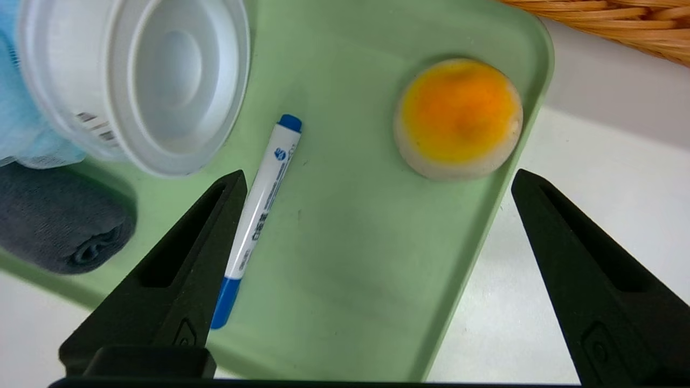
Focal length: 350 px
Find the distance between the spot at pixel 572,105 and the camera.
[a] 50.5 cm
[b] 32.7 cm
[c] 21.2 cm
c
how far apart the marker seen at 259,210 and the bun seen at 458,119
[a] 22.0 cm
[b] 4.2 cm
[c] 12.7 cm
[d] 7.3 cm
c
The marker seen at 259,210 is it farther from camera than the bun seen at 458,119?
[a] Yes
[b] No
a
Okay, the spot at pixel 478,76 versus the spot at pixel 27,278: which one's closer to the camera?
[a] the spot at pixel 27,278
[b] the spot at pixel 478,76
b
